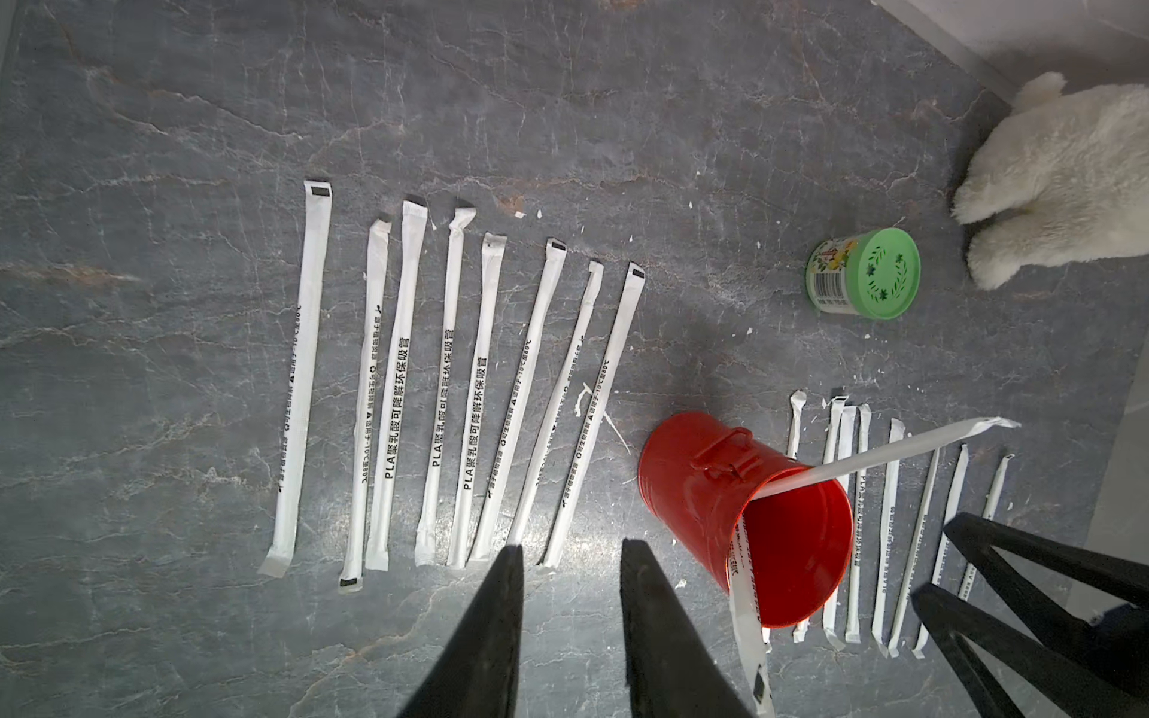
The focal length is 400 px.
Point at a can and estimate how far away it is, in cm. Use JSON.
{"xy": [702, 484], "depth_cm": 25.5}
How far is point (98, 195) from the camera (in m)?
0.22
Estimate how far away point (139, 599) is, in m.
0.24
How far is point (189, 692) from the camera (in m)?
0.26
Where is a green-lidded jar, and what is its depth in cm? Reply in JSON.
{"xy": [868, 273], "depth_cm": 31.6}
